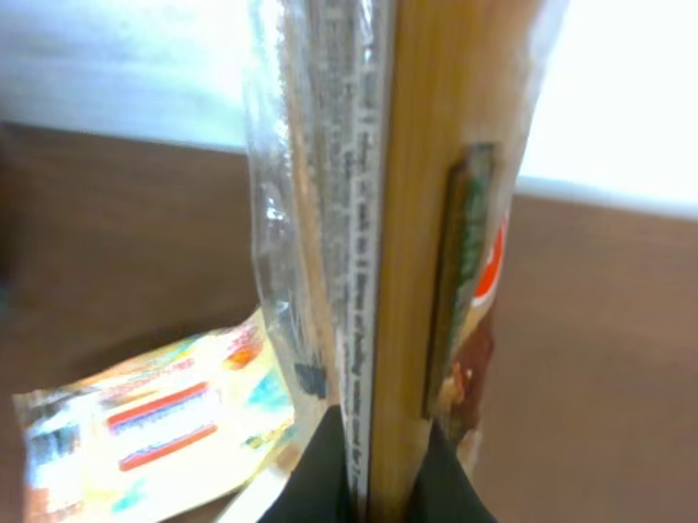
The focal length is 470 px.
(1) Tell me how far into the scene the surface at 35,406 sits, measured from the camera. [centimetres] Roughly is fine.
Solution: 35 centimetres
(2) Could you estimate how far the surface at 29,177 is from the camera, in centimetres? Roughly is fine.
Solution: 66 centimetres
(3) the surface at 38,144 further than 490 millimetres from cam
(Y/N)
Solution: Y
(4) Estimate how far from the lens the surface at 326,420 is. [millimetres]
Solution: 86 millimetres
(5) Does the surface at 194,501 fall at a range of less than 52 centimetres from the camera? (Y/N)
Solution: Y
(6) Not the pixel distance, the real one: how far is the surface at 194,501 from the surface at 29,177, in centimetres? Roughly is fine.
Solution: 54 centimetres
